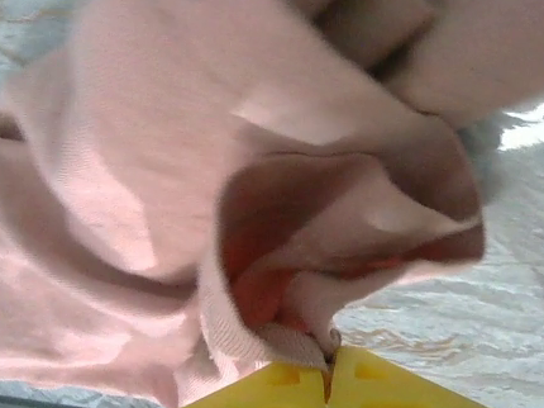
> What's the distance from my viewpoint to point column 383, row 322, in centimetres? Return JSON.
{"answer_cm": 17.7}
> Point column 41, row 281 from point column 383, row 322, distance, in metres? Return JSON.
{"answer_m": 0.176}
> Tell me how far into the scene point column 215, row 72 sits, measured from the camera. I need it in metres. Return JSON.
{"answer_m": 0.080}
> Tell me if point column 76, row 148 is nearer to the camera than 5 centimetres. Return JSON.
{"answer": false}
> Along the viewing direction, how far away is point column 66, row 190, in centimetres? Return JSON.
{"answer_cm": 12.3}
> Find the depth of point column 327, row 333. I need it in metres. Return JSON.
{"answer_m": 0.094}
